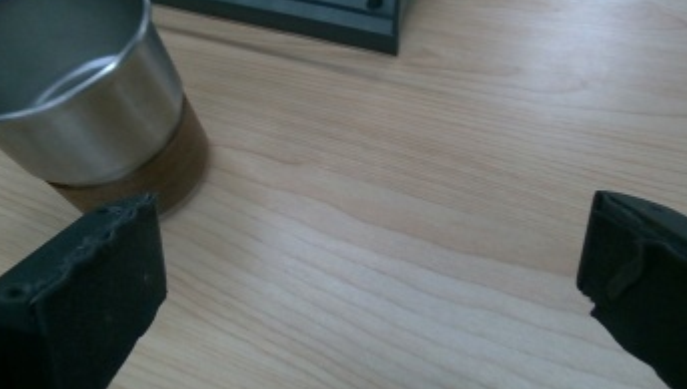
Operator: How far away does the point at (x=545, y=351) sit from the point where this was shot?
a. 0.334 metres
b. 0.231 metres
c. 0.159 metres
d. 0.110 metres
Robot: c. 0.159 metres
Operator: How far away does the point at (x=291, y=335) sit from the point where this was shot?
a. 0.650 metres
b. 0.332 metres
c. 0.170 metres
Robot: c. 0.170 metres
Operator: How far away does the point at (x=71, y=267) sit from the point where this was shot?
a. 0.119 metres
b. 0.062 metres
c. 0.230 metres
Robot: b. 0.062 metres
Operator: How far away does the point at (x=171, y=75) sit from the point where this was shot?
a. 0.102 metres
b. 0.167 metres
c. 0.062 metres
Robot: b. 0.167 metres
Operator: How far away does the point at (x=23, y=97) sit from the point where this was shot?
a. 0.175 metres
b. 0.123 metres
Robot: a. 0.175 metres
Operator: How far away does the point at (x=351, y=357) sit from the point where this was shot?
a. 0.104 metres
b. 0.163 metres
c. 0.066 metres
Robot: b. 0.163 metres
